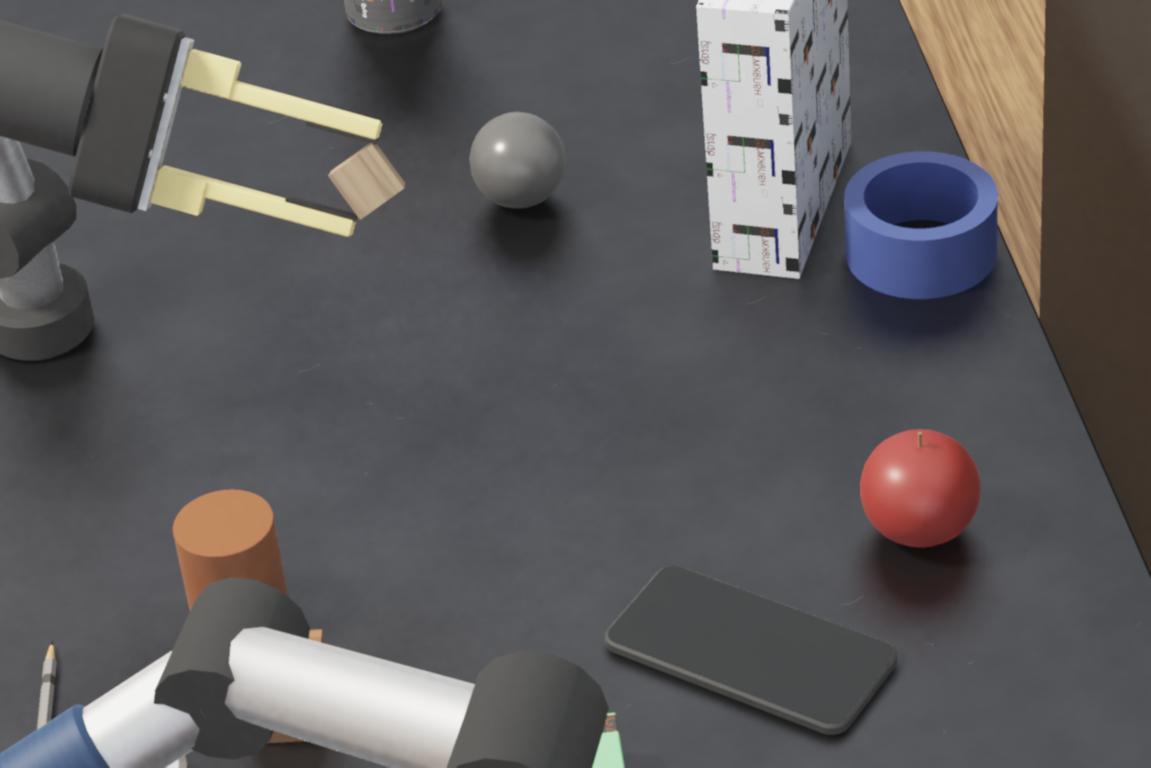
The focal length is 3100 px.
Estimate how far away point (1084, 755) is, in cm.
171.8
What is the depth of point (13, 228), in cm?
200.6
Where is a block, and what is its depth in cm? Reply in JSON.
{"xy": [367, 180], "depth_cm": 181.2}
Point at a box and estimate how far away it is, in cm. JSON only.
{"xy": [772, 126], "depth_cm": 200.5}
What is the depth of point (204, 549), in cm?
180.5
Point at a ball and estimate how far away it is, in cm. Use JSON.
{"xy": [517, 160], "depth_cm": 212.1}
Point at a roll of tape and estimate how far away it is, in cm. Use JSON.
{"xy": [921, 250], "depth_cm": 202.6}
